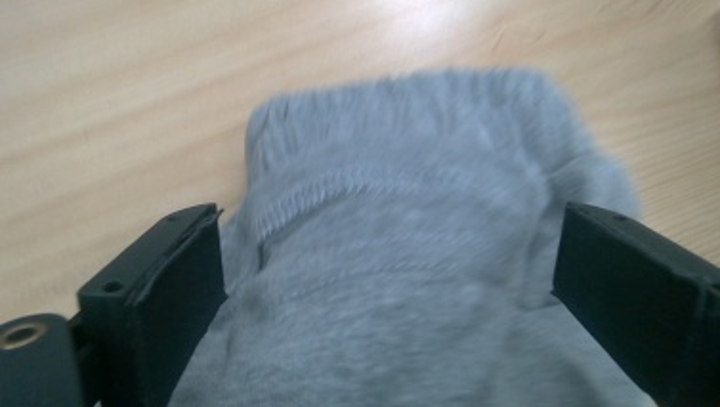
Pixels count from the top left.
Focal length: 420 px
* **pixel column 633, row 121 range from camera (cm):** 19.5
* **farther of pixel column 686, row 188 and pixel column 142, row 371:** pixel column 686, row 188
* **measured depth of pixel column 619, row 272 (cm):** 8.0
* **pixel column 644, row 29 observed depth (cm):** 22.4
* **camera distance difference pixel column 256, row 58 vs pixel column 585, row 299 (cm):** 12.4
